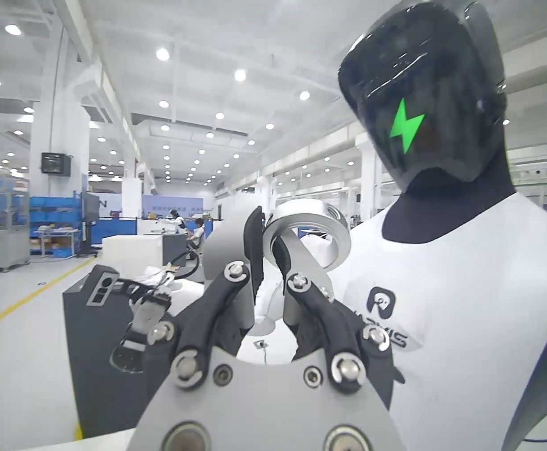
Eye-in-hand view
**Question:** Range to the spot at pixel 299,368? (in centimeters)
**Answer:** 6.1 centimeters

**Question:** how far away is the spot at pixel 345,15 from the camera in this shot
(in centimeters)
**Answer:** 364.0 centimeters

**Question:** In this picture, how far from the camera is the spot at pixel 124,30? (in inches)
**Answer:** 154.3 inches

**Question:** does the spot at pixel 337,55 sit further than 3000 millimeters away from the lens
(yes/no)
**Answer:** Yes

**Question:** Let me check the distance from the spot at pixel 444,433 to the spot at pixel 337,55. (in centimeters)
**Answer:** 589.0 centimeters

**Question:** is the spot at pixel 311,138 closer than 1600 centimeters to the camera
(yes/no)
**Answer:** Yes

